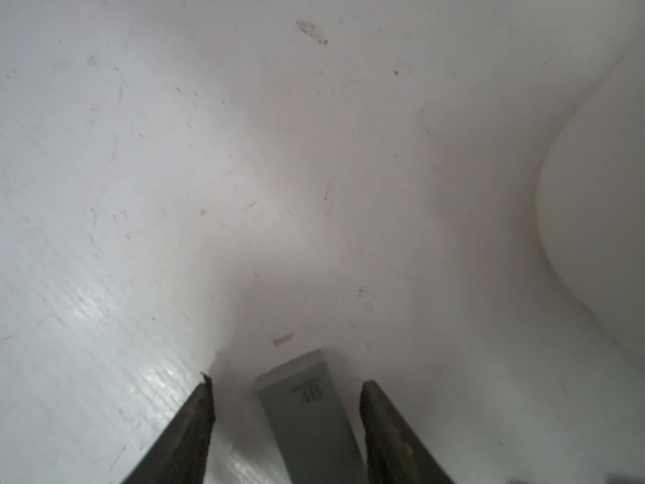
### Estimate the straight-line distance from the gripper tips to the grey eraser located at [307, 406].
0.5 inches

